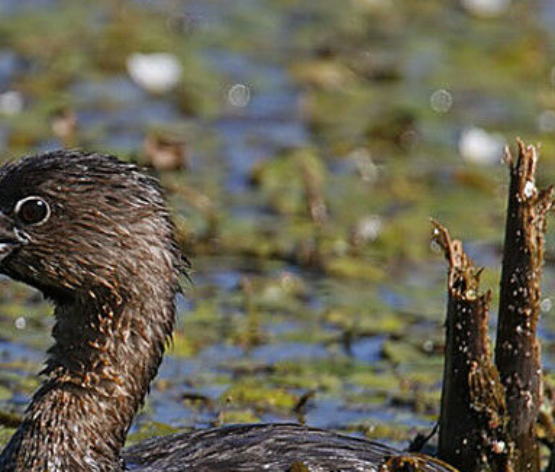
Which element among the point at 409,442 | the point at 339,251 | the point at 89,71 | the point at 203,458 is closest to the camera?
the point at 203,458

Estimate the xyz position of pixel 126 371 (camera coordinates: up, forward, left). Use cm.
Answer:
(-53, 814, 59)

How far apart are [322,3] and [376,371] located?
6.52m

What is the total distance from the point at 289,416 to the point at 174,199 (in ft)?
10.9

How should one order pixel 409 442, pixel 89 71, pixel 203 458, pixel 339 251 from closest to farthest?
pixel 203 458
pixel 409 442
pixel 339 251
pixel 89 71

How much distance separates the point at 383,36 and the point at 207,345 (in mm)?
5681

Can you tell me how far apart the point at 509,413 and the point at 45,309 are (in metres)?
3.47

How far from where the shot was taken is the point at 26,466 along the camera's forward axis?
7.94 metres

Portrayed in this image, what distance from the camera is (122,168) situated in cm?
822

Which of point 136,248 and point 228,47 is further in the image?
point 228,47

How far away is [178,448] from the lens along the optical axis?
8163mm

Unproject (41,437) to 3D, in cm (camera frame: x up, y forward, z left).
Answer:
(-77, 798, 90)

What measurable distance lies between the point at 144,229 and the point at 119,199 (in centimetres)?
15

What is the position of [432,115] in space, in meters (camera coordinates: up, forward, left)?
(0.82, 14.40, -1.06)

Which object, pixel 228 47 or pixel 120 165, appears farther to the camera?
pixel 228 47

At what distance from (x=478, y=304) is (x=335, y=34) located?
308 inches

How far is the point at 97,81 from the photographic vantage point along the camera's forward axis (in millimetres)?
14569

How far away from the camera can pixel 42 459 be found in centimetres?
793

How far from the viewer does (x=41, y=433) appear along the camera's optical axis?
7.99 metres

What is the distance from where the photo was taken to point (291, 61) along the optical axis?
15239 mm

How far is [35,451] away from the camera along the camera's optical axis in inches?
313

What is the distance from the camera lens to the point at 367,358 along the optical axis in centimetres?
1064
